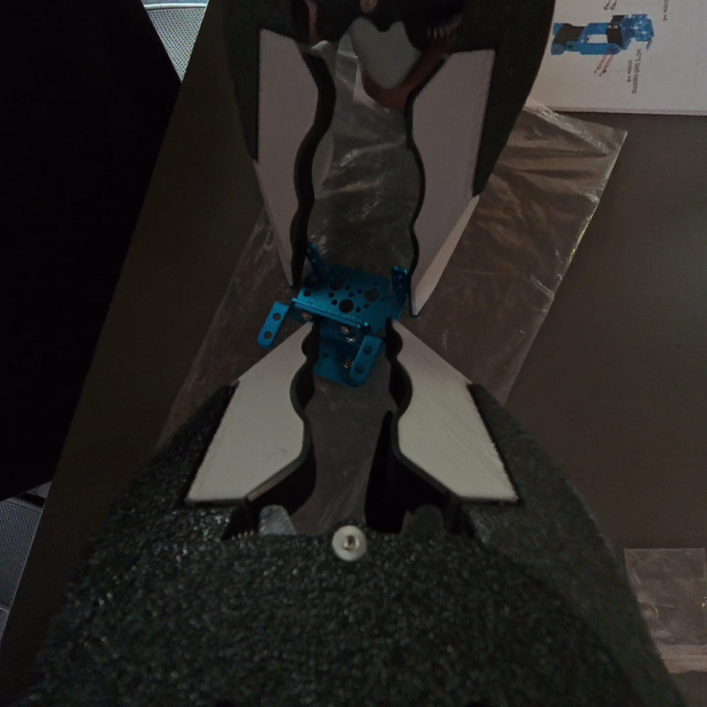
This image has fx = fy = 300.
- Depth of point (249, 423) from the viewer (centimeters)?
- around 8.0 centimeters
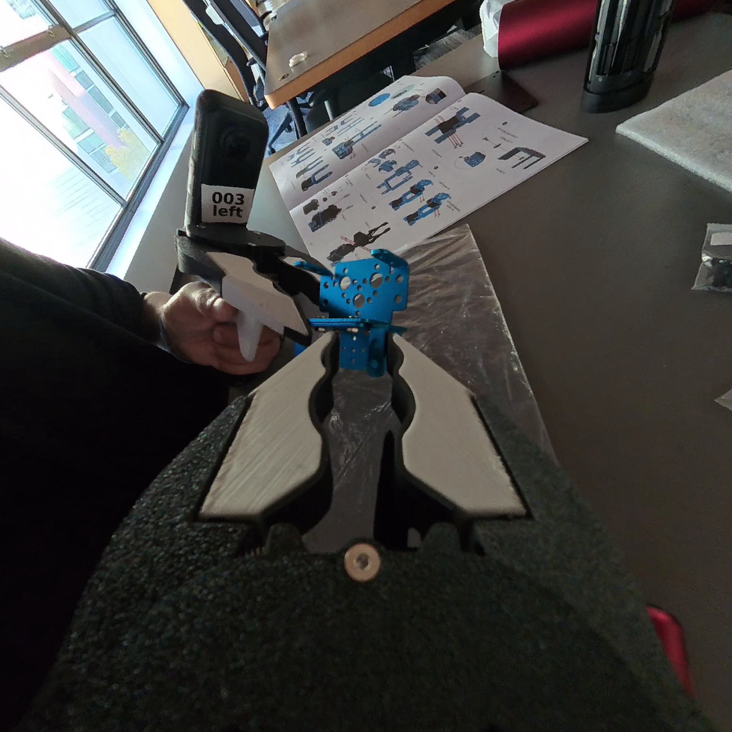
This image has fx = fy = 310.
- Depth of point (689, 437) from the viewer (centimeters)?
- around 15.7 centimeters
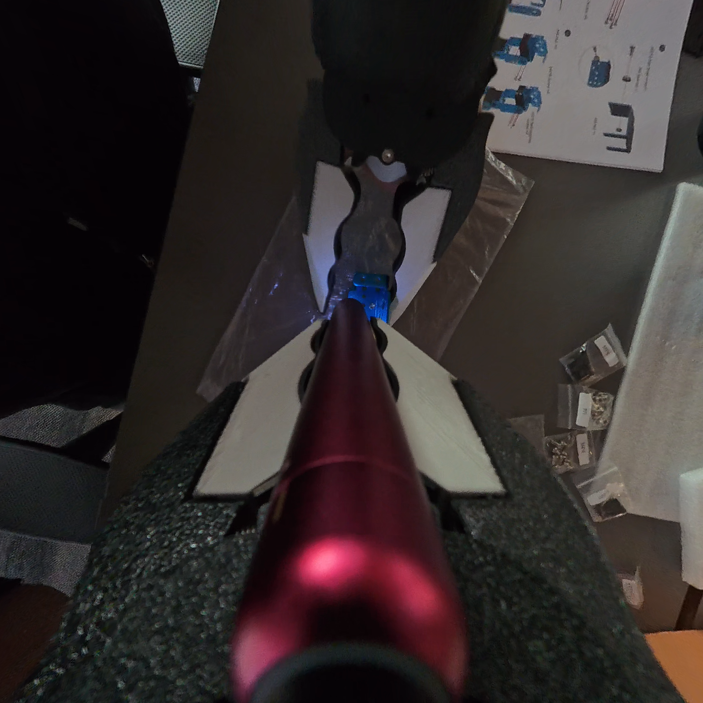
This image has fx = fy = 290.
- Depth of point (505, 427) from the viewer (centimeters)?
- around 7.8 centimeters
